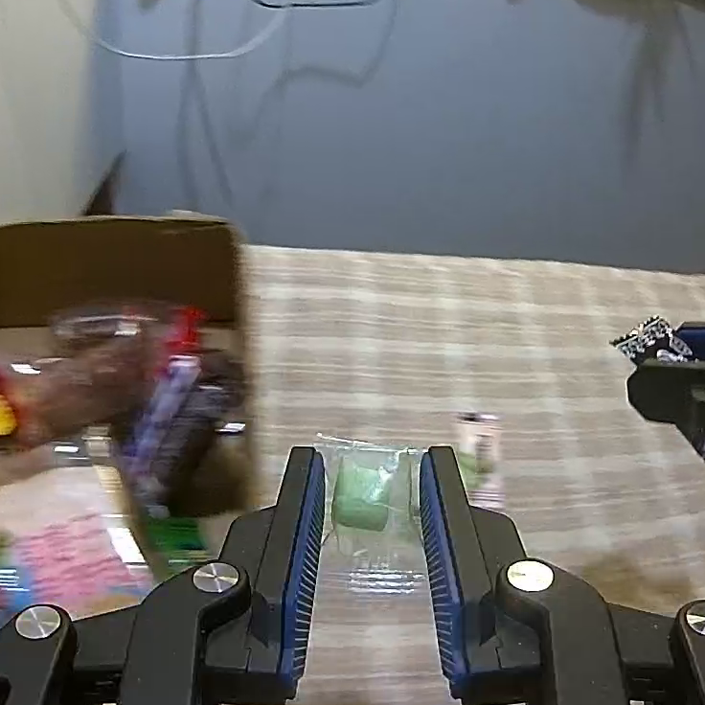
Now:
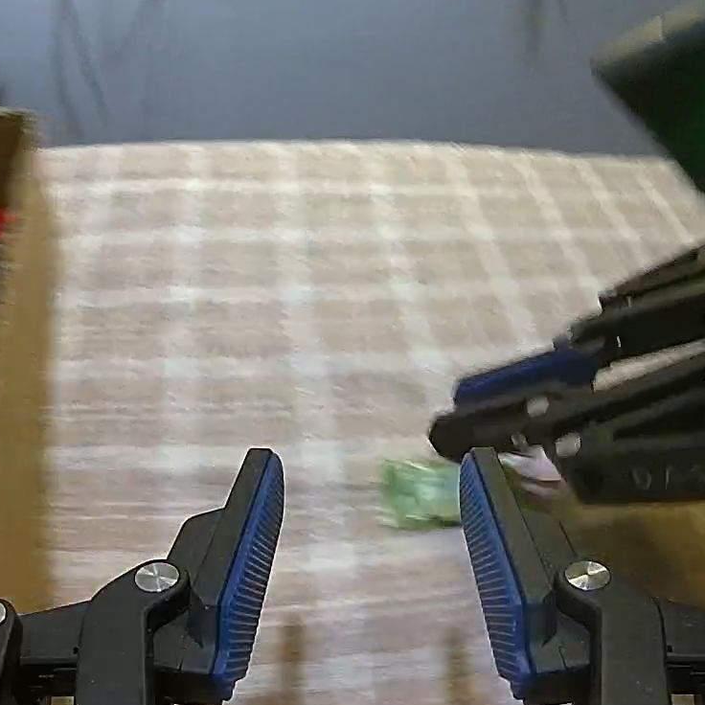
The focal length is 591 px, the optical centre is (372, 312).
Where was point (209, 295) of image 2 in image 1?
[390, 402]
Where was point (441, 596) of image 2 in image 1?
hidden
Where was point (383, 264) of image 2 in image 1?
[534, 380]
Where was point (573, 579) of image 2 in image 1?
on the gripper
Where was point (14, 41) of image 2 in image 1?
[139, 115]
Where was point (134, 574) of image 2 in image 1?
on the gripper
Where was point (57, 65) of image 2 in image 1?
[181, 142]
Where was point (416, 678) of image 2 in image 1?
out of view
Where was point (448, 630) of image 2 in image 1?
hidden
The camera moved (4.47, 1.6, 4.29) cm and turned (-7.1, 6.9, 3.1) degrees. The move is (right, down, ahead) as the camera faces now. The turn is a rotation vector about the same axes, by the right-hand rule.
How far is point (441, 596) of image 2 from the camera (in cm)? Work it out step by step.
Match in image 1: hidden, so can't triangulate
Depth ≈ 16.8 cm
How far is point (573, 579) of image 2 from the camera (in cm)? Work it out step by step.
Match in image 1: it moves with the camera, so can't triangulate
Depth ≈ 7.6 cm
